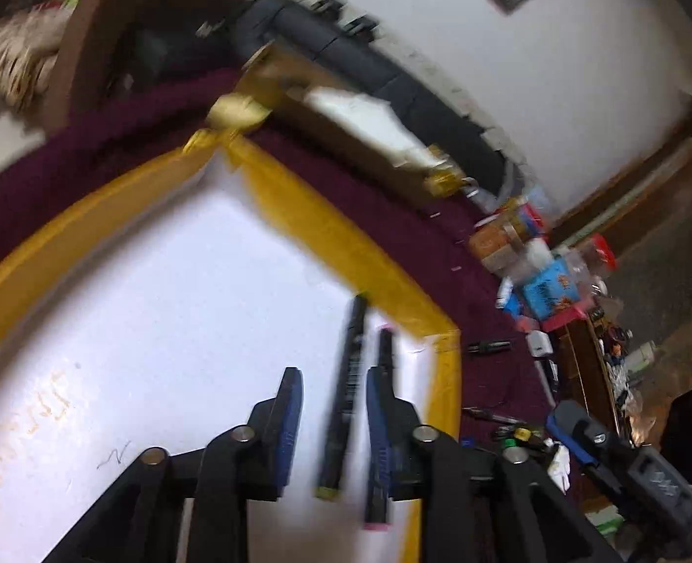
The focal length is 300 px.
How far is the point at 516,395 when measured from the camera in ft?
1.142

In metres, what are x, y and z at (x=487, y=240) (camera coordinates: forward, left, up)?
(0.469, -0.239, 0.071)

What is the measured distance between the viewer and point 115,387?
96 millimetres

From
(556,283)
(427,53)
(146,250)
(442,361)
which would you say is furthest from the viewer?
(427,53)

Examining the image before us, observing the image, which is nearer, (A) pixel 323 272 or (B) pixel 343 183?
(A) pixel 323 272

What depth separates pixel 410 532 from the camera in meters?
0.123

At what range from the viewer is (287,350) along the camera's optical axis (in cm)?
16.5

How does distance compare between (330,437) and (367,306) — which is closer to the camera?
(330,437)

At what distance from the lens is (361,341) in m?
0.194

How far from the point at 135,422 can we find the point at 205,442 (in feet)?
0.108

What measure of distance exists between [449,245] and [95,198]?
0.429 meters

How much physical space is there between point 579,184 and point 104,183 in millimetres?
2200

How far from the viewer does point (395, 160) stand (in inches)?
13.14

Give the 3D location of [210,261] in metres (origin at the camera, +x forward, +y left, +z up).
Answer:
(0.162, 0.078, 0.012)

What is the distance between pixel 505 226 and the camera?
1.468 feet

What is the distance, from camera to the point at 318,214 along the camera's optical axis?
204 mm

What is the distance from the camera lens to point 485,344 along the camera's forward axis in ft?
1.058

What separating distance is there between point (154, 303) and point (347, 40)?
58.32 inches

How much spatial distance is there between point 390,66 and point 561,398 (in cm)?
144.5

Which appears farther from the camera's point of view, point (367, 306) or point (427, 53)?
point (427, 53)

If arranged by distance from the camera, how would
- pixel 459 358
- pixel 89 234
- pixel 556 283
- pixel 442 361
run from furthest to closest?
1. pixel 556 283
2. pixel 459 358
3. pixel 442 361
4. pixel 89 234

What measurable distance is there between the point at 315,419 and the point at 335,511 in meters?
0.054

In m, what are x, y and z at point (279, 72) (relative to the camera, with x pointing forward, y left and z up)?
(0.387, 0.100, 0.332)
